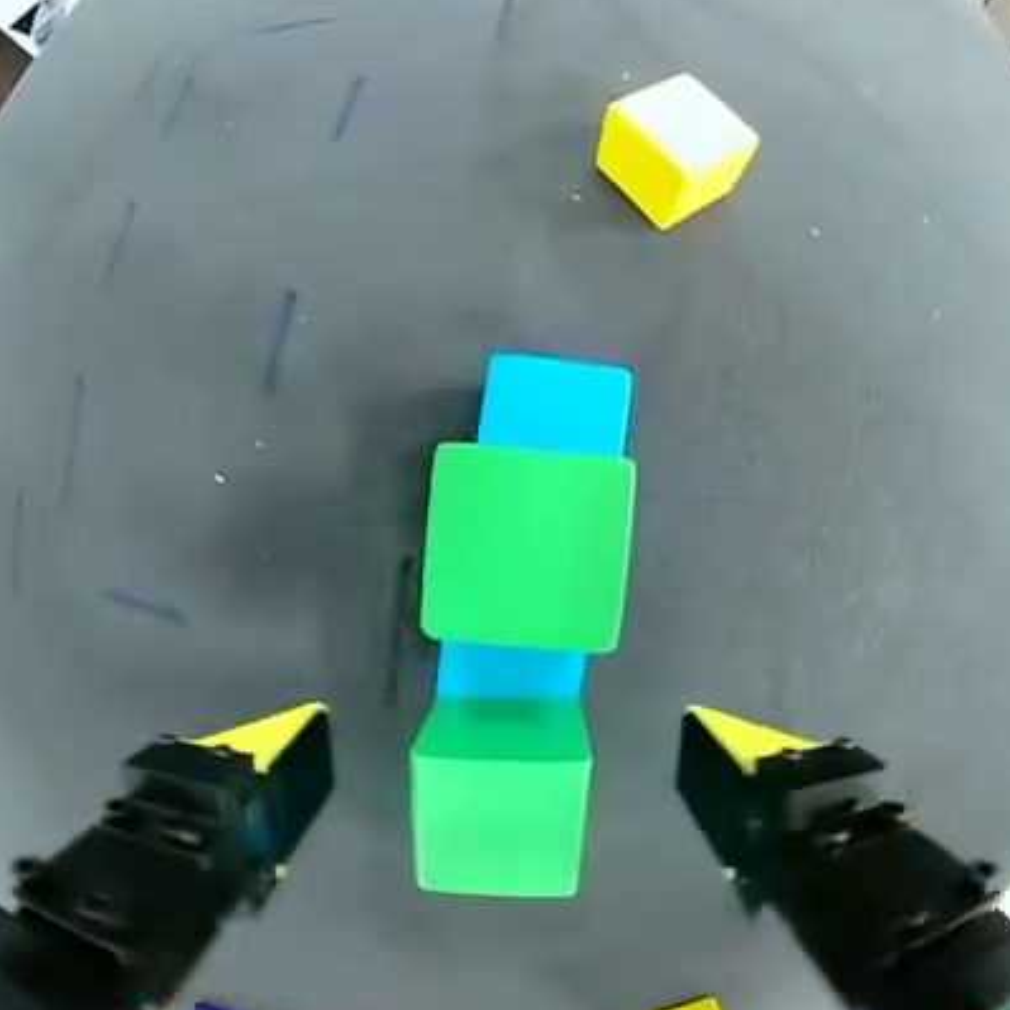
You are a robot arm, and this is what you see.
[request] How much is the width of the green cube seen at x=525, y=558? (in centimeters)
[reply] ~3 centimeters
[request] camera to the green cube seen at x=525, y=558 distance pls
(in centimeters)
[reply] ~8 centimeters
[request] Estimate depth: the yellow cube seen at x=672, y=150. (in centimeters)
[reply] ~10 centimeters
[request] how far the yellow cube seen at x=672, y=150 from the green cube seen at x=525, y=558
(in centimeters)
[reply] ~11 centimeters
